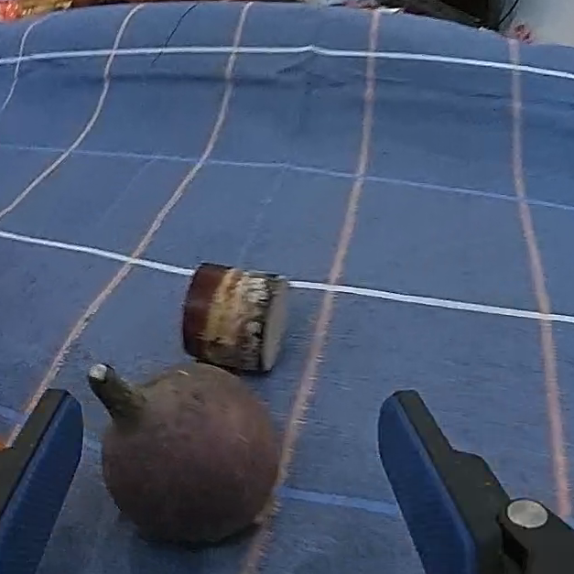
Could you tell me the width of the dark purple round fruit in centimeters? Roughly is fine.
~5 cm.

